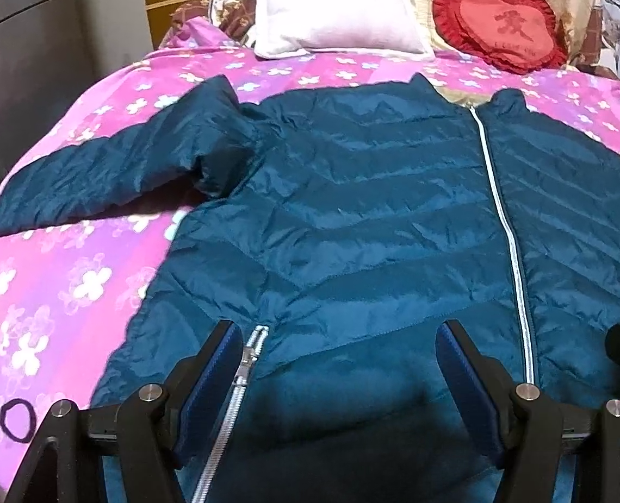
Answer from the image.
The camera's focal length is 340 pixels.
the spot at [290, 35] distance to camera:
24 inches
the spot at [290, 35] ↔ the spot at [307, 471] distance:
30 inches
estimated depth of the spot at [307, 471]:
6 inches
the spot at [444, 287] depth (from camera):
8 inches
the spot at [298, 477] ↔ the spot at [200, 186] distance:
9 inches
measured depth of the spot at [185, 89]:
21 inches
